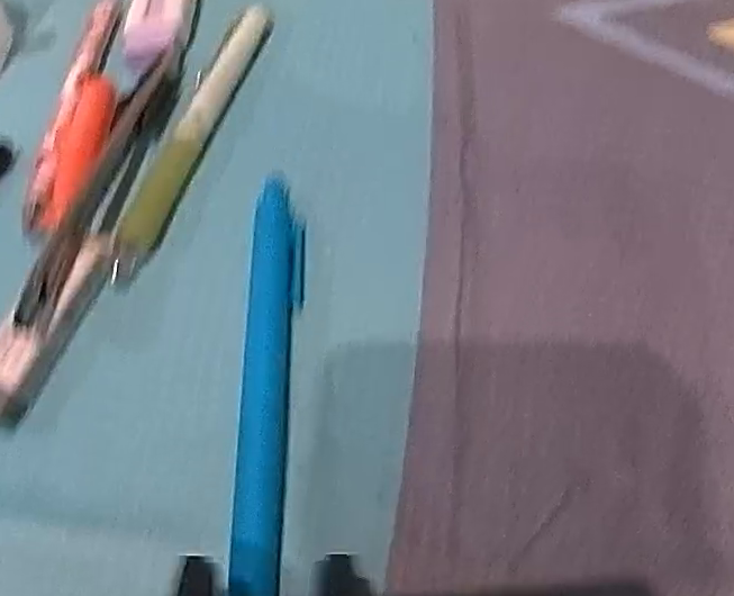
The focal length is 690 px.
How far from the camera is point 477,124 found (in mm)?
219

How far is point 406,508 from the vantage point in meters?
0.149

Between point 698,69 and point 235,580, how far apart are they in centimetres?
24.0

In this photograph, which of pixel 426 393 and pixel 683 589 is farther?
pixel 426 393

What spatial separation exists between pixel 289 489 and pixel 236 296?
0.057m

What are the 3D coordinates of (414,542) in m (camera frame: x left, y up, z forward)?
(-0.011, -0.053, 0.144)

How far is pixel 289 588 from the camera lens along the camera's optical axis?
0.138 metres

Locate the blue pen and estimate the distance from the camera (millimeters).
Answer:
(263, 395), 157 millimeters

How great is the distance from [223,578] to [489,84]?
17.8 centimetres

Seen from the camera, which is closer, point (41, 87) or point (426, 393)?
point (426, 393)

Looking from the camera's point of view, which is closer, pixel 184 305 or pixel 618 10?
pixel 184 305

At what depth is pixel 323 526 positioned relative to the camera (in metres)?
0.146

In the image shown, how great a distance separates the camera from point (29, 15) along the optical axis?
11.09 inches

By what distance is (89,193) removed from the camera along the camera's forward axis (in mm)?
196

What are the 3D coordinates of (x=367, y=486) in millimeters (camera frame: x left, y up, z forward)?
(0, -42, 152)

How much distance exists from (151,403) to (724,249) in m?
0.169

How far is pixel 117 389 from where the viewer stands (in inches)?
6.60

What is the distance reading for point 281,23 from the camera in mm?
256
